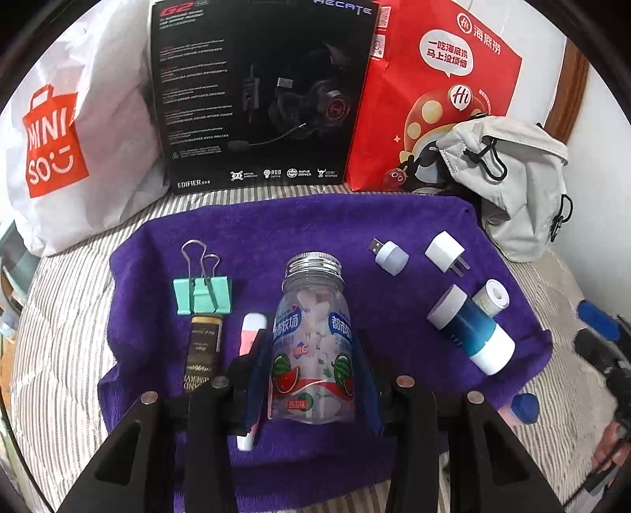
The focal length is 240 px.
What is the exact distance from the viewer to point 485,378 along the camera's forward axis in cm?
14.9

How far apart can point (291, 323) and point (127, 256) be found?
0.483ft

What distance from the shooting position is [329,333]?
0.320 feet

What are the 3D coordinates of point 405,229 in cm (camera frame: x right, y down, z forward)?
(9.8, -4.6, 23.6)

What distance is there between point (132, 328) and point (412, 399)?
0.508 feet

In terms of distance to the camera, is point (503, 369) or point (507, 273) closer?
point (503, 369)

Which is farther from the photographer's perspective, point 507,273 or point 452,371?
point 507,273

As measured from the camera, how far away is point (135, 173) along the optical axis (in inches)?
7.32

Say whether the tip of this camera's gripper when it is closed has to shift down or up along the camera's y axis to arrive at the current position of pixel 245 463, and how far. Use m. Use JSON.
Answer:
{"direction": "down", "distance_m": 0.078}

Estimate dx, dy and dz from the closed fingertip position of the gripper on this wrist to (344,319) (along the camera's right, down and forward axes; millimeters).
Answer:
(15, -14, -23)

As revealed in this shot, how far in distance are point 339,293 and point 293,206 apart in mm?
111

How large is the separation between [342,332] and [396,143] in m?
0.228

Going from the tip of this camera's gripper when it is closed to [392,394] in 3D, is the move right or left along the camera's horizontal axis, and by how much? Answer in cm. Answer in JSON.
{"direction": "right", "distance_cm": 2.8}

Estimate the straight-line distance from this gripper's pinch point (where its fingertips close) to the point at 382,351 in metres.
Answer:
0.063

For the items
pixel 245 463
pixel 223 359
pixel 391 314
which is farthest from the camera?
pixel 391 314

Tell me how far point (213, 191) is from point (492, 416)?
1.003 feet

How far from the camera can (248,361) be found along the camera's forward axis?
8.7cm

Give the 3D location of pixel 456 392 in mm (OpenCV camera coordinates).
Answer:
(110, 91, 144)

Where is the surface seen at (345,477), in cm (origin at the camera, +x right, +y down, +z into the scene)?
(2.0, 12.3, 10.7)

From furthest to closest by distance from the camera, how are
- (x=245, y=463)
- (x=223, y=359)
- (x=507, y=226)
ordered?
(x=507, y=226) → (x=223, y=359) → (x=245, y=463)

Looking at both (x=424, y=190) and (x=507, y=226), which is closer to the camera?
(x=507, y=226)

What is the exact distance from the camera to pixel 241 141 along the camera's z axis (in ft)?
0.711

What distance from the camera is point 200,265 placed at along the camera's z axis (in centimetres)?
18.4

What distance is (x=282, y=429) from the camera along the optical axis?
0.124 metres

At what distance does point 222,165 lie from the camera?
0.234m

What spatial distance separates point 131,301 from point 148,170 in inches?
6.30

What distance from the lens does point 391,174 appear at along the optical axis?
0.858ft
